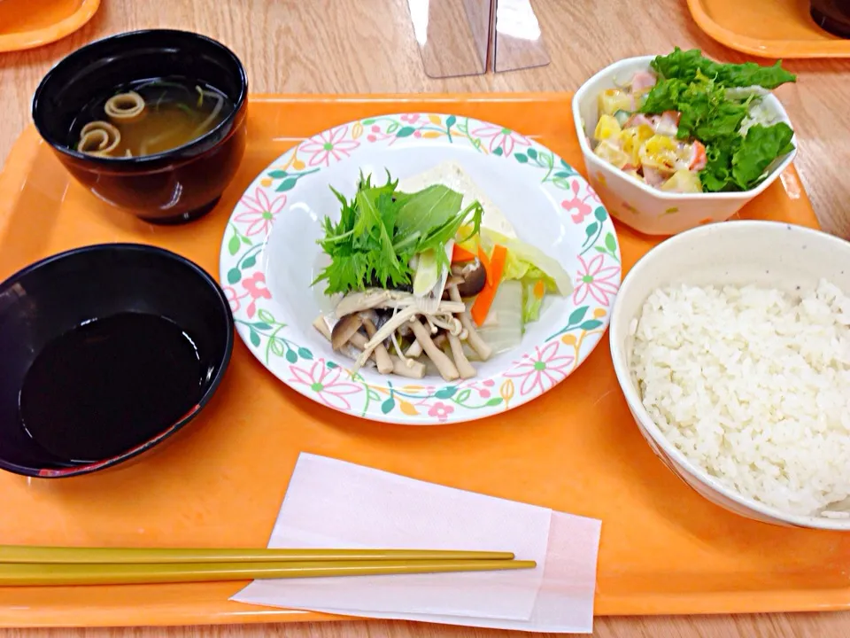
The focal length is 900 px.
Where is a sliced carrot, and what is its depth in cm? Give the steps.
Pixel: (490, 285)
Edges: (476, 324), (502, 245)
Size in pixels = √((502 - 476)² + (324 - 245)²) = 83 px
Physical size ≈ 4.9 cm
Depth = focal length · physical size / size in pixels = 900 · 4.9 / 83 = 53.1 cm
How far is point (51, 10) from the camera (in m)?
0.71
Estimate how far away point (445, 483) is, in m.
0.46
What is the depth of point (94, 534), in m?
0.44
